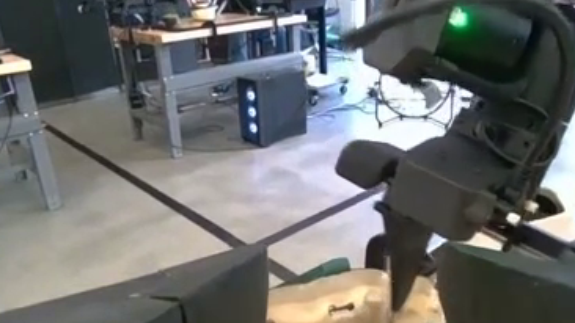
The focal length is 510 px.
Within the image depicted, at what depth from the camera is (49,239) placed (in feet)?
8.555

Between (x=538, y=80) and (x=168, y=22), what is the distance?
358.2 cm

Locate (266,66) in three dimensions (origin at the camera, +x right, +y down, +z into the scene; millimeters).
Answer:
(-151, -695, 3780)

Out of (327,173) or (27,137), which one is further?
(327,173)

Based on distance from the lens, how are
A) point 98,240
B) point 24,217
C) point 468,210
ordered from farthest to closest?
point 24,217 > point 98,240 > point 468,210

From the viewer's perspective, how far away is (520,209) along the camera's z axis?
0.256m

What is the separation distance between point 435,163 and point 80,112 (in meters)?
4.889

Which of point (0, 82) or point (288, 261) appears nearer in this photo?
point (288, 261)

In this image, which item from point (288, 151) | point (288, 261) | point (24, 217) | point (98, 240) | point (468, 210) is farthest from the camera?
point (288, 151)

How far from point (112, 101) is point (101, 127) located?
2.660 ft

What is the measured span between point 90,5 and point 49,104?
1.005 meters

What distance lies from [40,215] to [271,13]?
6.963 feet

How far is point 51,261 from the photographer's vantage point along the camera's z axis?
241.7 centimetres

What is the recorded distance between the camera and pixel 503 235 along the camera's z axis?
0.285 m

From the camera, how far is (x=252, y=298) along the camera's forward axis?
9.2 centimetres

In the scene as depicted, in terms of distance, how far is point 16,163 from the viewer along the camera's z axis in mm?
3226

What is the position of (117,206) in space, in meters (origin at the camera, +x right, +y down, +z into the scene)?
(-0.960, 0.255, 2.909)

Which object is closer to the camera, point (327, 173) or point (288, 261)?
point (288, 261)

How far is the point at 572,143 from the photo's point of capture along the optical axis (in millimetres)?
3169

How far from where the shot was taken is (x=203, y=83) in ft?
11.783

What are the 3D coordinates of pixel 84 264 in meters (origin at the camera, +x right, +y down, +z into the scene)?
(-0.938, 0.477, 2.370)

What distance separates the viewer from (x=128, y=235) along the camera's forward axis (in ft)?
8.522

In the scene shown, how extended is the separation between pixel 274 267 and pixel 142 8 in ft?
7.356
